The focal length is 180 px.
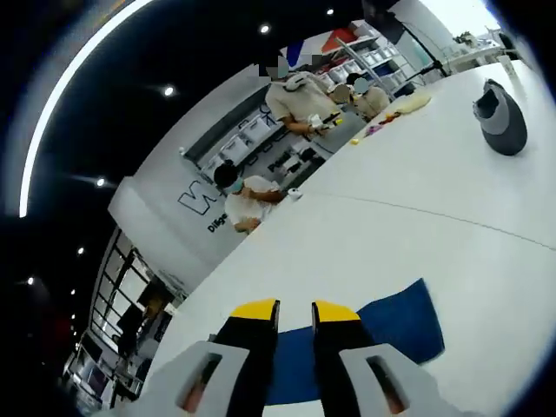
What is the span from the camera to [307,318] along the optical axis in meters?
0.245

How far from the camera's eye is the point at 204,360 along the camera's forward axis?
0.154 feet

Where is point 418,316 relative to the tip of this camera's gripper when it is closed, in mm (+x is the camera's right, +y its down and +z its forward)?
(119, 44, -1)

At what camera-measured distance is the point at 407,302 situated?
14.9 cm

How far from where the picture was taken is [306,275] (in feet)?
1.132

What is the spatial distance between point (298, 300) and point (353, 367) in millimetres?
271

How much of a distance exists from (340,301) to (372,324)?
7.1cm

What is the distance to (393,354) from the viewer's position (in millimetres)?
45

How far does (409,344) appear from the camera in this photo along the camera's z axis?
0.362ft

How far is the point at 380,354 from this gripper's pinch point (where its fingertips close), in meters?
0.084

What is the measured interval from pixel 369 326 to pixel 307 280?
0.174 meters

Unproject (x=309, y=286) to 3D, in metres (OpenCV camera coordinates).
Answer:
(0.041, 0.125, 0.310)

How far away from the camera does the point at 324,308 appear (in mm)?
92

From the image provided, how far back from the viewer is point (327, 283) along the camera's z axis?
0.282m

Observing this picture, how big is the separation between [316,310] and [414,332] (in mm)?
123

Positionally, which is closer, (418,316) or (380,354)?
(380,354)

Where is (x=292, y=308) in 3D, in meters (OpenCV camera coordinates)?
(0.010, 0.159, 0.288)

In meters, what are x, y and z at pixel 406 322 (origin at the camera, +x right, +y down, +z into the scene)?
(0.120, 0.107, 0.132)

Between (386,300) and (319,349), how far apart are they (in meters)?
0.162

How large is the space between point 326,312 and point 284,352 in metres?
0.184

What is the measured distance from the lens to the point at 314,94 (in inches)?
43.37
